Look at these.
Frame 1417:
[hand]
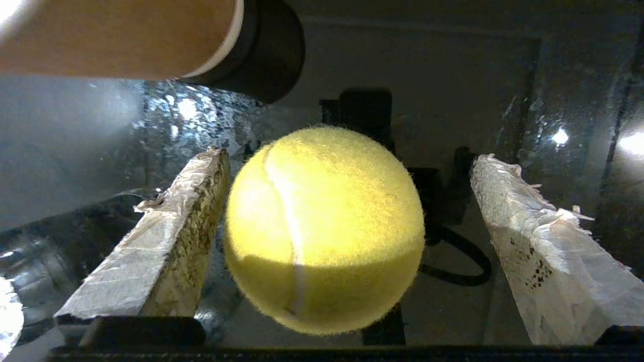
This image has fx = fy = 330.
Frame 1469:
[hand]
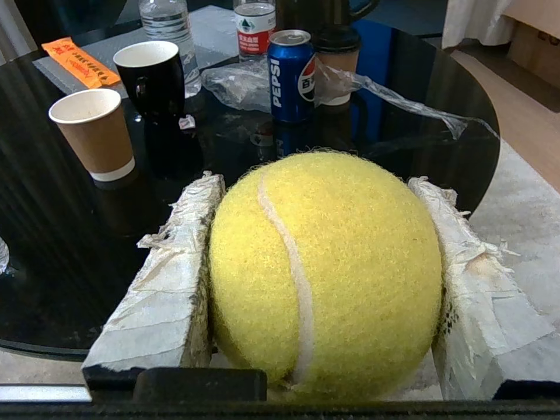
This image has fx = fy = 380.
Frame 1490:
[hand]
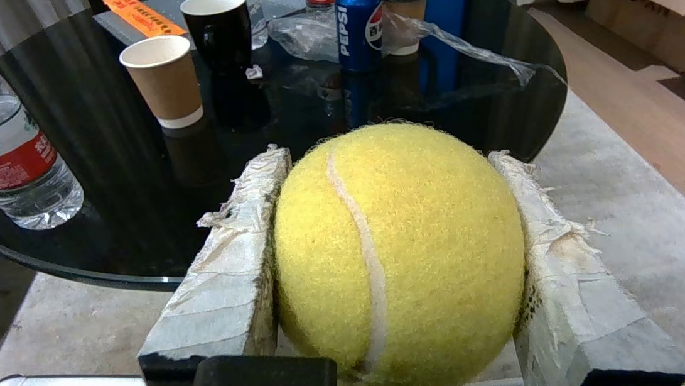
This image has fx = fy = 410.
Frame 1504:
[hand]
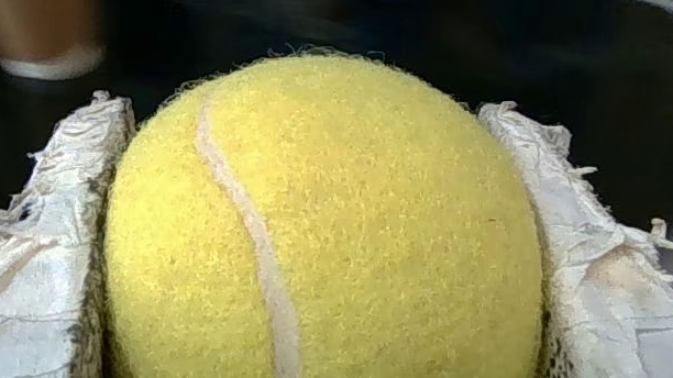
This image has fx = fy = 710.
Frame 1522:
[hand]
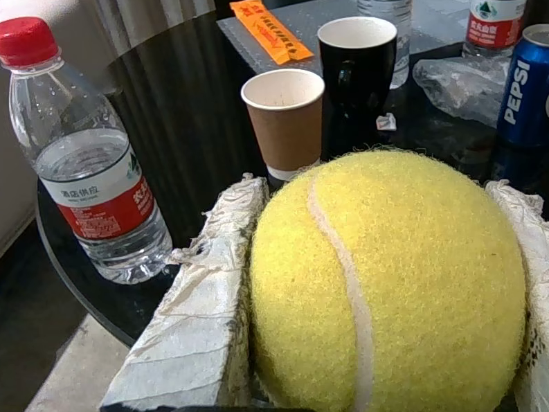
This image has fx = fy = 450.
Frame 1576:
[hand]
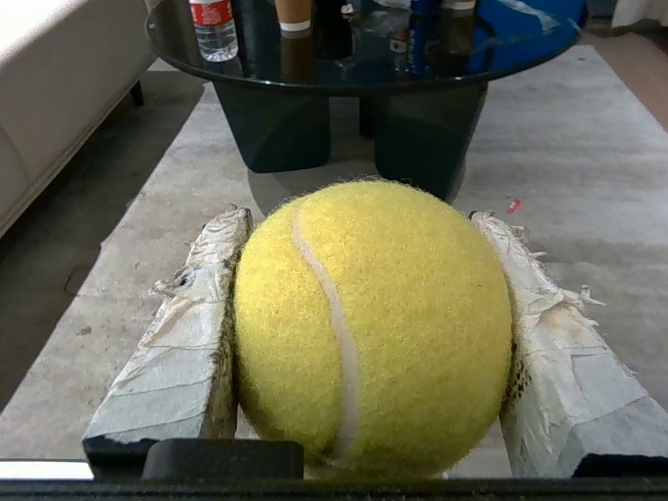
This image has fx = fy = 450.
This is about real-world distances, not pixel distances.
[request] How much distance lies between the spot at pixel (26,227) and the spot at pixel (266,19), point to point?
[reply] roughly 81.0 centimetres
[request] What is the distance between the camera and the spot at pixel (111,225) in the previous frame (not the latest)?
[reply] It's about 35.5 centimetres away.
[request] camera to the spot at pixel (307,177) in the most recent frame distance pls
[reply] Close to 126.0 centimetres.
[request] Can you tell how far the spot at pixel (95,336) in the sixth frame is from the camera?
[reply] It's roughly 88.9 centimetres from the lens.
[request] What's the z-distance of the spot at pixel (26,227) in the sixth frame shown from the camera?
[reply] It's about 114.0 centimetres away.
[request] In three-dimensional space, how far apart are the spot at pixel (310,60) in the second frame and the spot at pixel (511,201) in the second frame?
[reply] It comes to 81.6 centimetres.
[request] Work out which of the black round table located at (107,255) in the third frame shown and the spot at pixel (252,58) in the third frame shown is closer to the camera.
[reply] The black round table located at (107,255) in the third frame shown, it seems.
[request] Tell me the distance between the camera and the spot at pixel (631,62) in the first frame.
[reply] Estimated at 16.7 centimetres.
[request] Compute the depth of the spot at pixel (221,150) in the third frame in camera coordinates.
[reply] Estimated at 49.1 centimetres.
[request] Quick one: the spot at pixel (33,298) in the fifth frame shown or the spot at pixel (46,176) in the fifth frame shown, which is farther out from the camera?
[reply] The spot at pixel (33,298) in the fifth frame shown is deeper.
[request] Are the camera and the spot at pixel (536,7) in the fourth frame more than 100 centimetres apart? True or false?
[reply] False
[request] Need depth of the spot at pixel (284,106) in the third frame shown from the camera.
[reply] Somewhere near 55.1 centimetres.
